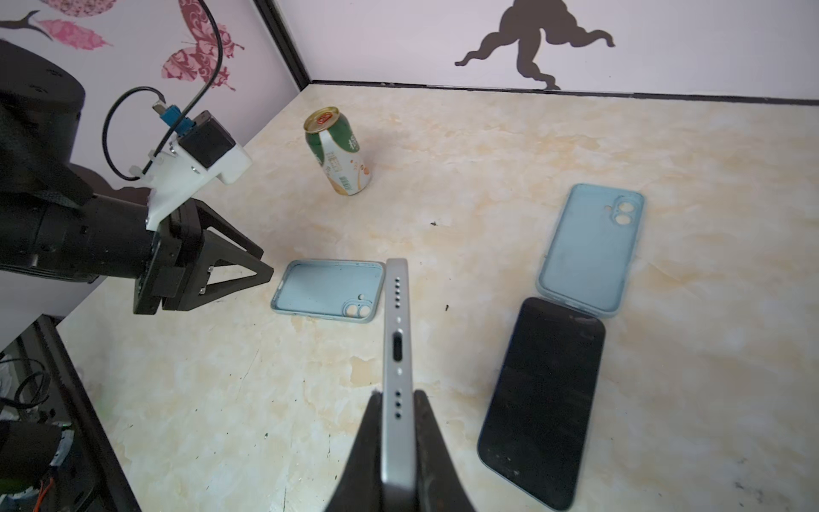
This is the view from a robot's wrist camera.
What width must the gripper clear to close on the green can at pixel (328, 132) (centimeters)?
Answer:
6.1 cm
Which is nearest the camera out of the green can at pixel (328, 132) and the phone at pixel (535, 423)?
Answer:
The phone
